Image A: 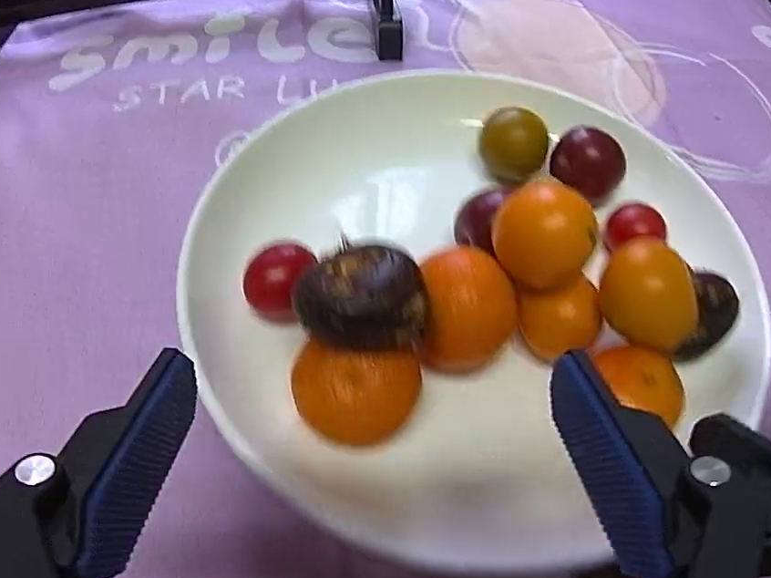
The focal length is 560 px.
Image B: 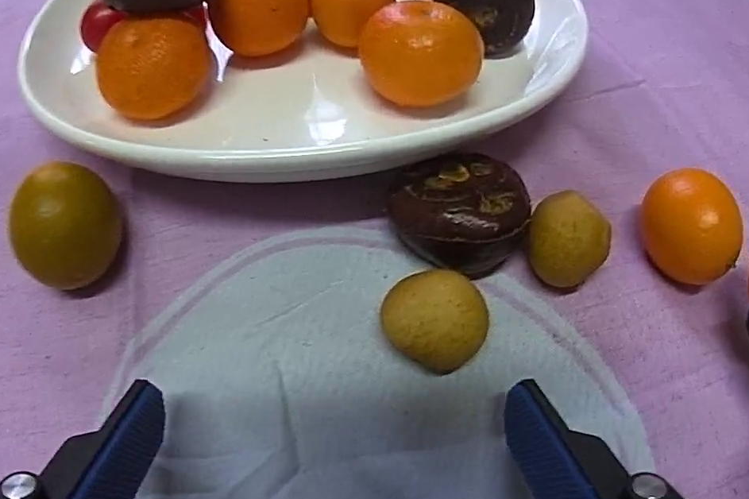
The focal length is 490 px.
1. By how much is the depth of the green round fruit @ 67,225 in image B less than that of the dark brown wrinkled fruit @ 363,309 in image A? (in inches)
1.6 inches
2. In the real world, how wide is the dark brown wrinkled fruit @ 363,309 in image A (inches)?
about 1.6 inches
